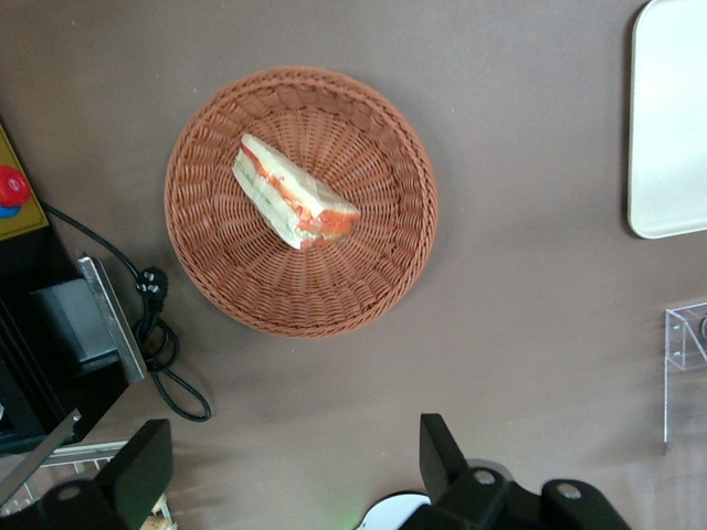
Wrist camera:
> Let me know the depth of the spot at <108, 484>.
about 10.6 cm
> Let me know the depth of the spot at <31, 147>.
about 48.9 cm
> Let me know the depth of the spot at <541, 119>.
about 48.7 cm
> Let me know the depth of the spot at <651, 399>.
about 58.5 cm
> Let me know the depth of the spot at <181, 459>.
about 60.9 cm
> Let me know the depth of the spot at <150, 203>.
about 51.0 cm
